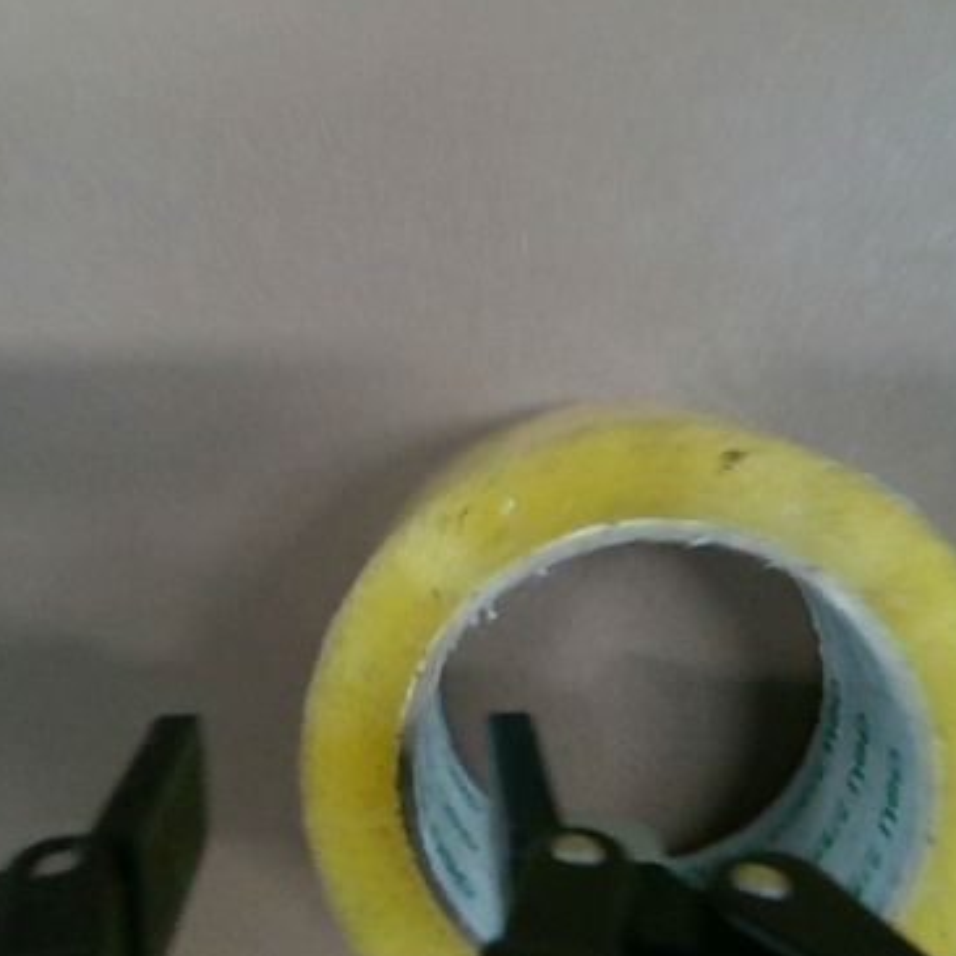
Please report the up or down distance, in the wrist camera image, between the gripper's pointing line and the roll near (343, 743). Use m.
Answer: Up by 0.008 m
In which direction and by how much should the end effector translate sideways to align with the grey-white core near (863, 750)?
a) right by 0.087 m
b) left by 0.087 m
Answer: a)
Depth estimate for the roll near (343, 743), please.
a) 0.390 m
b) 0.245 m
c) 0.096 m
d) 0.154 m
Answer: d)
